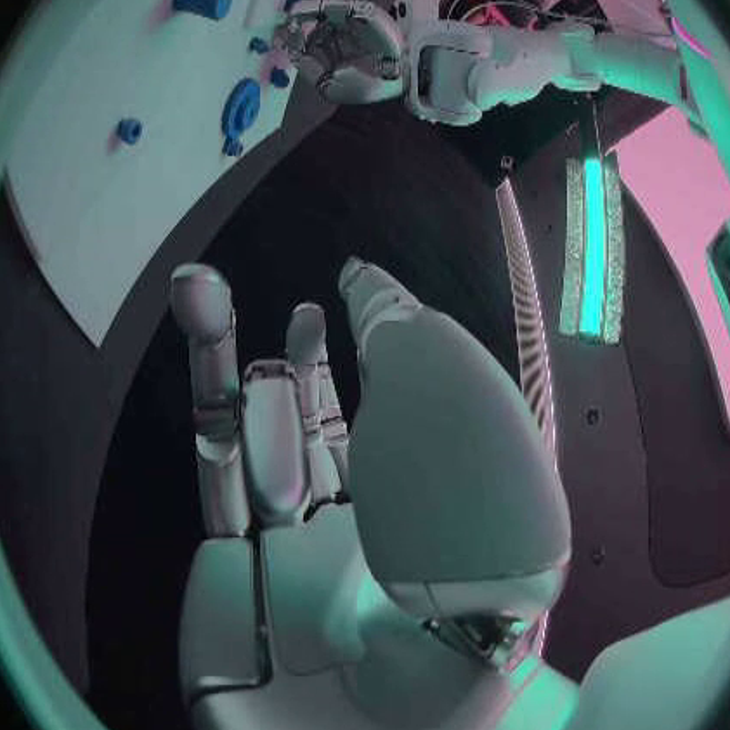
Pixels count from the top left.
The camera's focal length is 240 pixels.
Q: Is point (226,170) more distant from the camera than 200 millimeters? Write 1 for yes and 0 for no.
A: 1
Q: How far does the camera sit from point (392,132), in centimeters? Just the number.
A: 139.5
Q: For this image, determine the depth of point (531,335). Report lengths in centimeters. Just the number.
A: 139.1
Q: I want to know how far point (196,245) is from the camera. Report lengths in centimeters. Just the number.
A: 28.7
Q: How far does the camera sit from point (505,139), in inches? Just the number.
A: 73.1
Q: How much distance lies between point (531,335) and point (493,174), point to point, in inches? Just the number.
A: 76.8
